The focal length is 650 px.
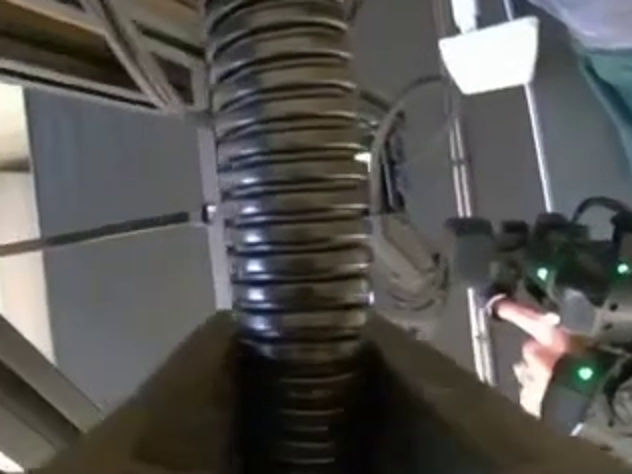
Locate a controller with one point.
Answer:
(613, 309)

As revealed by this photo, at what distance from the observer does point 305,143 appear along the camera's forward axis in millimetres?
84

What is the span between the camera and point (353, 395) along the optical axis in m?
0.088

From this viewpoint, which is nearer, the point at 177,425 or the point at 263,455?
the point at 177,425

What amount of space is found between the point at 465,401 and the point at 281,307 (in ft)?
0.082

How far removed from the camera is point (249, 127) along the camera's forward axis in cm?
8.5

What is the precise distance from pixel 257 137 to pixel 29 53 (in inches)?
5.95

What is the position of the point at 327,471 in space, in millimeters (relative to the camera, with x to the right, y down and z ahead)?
(1, 30, 85)

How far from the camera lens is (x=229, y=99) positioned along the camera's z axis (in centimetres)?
8.6

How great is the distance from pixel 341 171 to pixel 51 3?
0.145 m

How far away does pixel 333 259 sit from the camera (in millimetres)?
86

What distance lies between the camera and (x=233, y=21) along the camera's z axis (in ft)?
0.277

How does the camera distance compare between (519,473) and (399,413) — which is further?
(399,413)

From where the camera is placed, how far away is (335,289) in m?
0.086

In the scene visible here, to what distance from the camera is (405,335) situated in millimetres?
97

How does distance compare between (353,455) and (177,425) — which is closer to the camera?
(177,425)

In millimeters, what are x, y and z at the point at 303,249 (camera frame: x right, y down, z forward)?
(-2, 2, 85)
